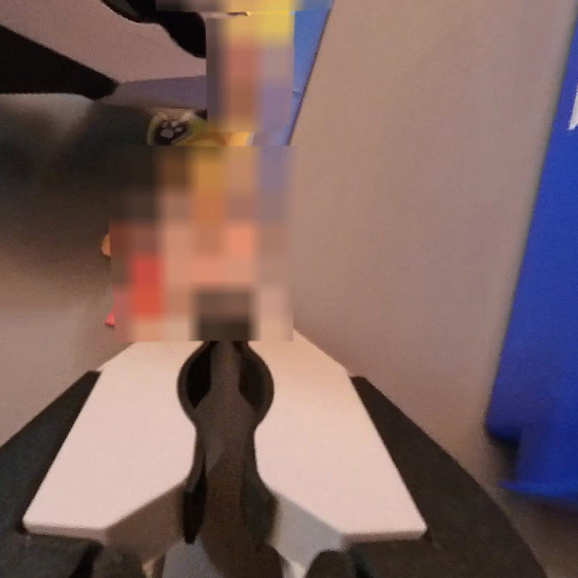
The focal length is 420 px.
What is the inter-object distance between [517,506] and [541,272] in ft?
0.25

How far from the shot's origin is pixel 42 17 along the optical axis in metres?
0.11

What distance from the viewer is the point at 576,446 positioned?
0.336 ft

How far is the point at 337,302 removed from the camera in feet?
0.53

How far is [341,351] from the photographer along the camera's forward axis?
15.5 centimetres

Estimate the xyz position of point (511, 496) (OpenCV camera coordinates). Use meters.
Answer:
(0.071, 0.069, 0.145)

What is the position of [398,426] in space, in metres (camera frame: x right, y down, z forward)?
(0.020, 0.027, 0.083)

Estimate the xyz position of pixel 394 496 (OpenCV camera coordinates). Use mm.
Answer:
(17, 34, 69)

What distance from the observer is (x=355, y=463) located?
74 millimetres

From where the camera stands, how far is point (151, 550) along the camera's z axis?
6.4 cm

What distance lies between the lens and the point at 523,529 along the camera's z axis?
0.464 ft

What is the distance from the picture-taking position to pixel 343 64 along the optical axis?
7.79 inches

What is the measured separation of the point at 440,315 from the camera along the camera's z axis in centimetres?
16.4
